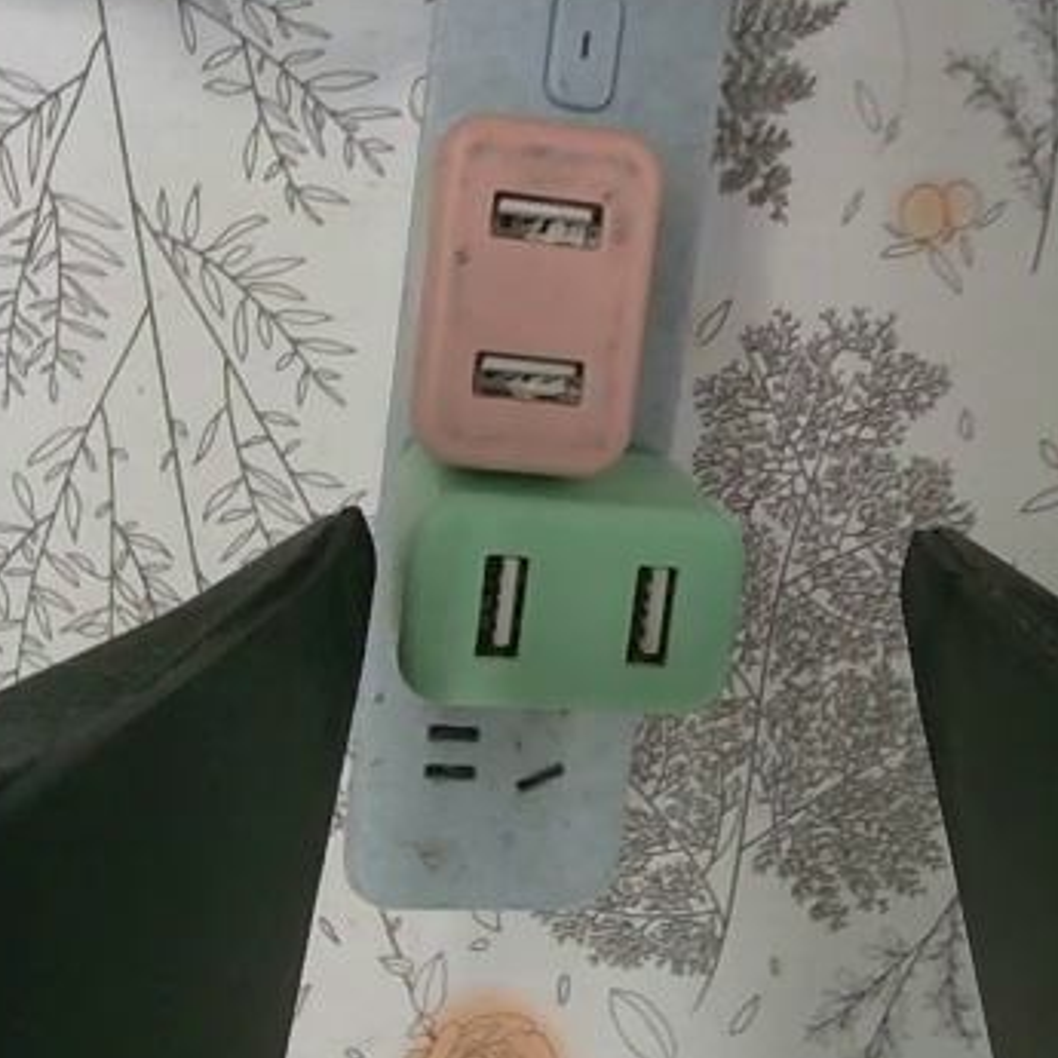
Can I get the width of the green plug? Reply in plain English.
Somewhere near 1 inch.
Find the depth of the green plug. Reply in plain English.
6 inches or so.
